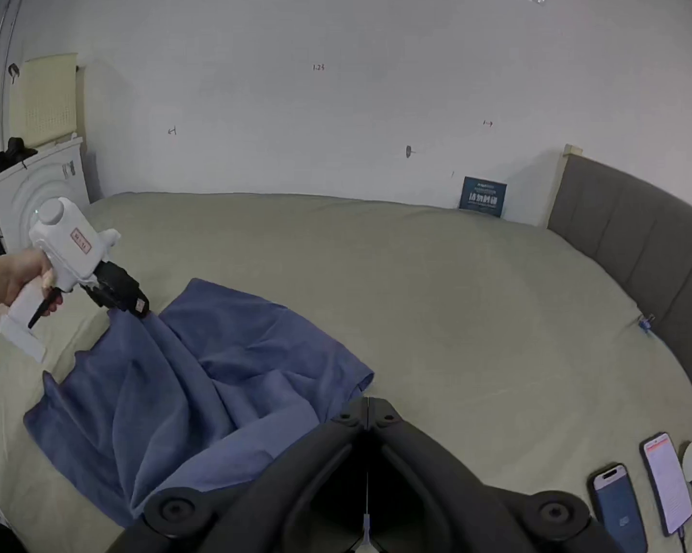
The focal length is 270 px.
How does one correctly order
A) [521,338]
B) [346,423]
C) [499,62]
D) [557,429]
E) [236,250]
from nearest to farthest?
[346,423]
[557,429]
[521,338]
[236,250]
[499,62]

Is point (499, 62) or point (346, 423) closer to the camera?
point (346, 423)

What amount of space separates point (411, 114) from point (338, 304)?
29.25 inches

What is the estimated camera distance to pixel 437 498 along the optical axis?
4.8 centimetres

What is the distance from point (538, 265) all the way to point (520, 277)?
9.9cm

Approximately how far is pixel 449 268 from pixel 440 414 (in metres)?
0.340

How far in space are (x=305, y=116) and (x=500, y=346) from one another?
91.7 cm

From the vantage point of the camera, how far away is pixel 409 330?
0.386m

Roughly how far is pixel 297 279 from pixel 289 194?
570mm

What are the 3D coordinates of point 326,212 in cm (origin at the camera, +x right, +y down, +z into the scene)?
(-6.0, -18.9, 80.2)

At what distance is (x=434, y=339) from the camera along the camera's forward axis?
1.217 feet

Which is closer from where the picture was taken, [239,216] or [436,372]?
[436,372]

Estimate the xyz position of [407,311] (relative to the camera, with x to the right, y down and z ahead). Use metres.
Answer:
(0.097, 0.056, 0.423)

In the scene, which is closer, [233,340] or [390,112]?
[233,340]

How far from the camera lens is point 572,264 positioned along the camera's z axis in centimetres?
54.7

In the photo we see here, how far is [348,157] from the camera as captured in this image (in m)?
0.923

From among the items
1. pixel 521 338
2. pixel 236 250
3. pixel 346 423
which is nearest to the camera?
pixel 346 423

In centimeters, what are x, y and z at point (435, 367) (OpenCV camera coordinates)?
(11.4, 11.8, 32.9)

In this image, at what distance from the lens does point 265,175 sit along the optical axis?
0.987 m

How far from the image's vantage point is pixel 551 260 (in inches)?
22.56

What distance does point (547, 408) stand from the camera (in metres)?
0.257

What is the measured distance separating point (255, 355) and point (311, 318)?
123 mm

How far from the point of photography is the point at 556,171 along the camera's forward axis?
80.5cm
